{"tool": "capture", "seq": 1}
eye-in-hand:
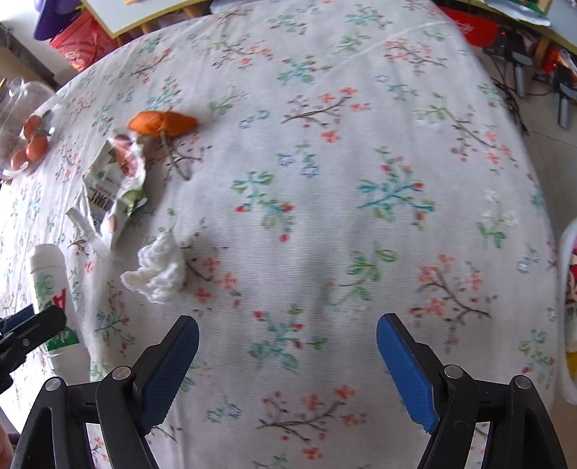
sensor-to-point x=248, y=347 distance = 13 centimeters
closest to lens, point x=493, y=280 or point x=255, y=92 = point x=493, y=280
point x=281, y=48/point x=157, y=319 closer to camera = point x=157, y=319
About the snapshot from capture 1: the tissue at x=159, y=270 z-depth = 14 centimeters
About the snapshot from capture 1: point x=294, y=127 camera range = 16 centimeters
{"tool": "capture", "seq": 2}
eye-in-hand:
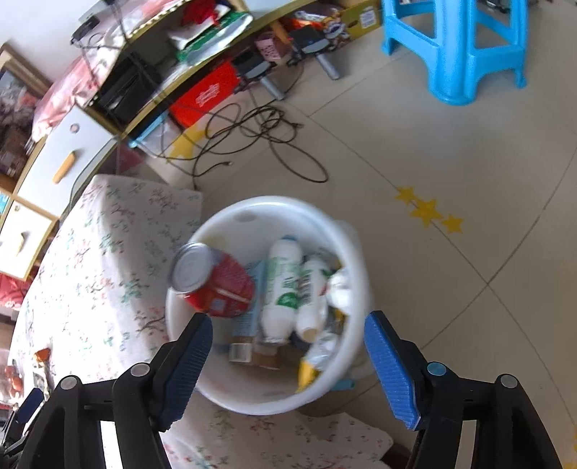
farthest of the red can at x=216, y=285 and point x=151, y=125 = point x=151, y=125
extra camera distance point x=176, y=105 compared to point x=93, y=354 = 39 centimeters
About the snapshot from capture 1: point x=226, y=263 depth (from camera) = 15 centimeters
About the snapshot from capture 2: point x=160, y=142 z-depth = 66 centimeters
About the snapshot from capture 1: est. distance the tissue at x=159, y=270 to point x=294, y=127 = 13 centimeters
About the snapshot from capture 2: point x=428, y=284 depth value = 34 centimeters
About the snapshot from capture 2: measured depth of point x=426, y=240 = 36 centimeters
